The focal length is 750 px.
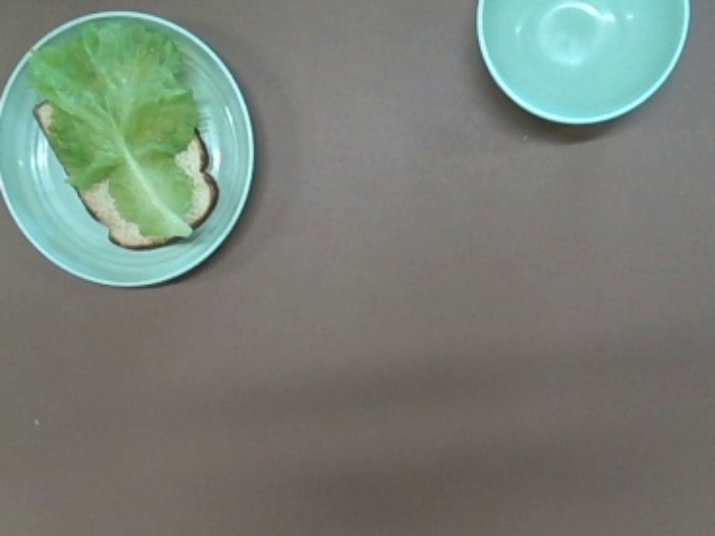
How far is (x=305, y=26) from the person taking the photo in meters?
0.57

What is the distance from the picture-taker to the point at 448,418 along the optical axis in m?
0.57

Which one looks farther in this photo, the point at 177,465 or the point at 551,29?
the point at 177,465

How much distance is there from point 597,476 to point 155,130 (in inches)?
16.55

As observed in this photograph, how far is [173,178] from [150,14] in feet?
0.43

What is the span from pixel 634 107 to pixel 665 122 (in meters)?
0.03

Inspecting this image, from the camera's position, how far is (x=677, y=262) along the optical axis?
54.9cm

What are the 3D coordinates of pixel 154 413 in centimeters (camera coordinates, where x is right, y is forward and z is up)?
(-16.3, 59.6, -11.7)

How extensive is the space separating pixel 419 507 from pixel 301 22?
0.38 m

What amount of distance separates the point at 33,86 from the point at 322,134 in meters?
0.21

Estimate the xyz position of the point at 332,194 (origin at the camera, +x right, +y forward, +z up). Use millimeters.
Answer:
(-19, 573, 54)

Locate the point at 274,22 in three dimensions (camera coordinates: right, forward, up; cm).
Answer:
(-6.2, 57.1, 18.1)

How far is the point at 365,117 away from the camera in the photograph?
22.34 inches

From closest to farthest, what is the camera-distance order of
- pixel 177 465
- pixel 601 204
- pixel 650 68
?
pixel 650 68 < pixel 601 204 < pixel 177 465

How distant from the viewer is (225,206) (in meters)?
0.57

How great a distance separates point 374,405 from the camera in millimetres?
577

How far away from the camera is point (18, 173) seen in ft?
1.90

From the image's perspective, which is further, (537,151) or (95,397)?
(95,397)

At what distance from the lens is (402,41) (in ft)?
1.84

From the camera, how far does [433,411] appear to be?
573mm

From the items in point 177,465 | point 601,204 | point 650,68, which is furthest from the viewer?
point 177,465

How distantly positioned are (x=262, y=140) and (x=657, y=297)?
12.46 inches

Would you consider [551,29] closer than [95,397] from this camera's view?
Yes
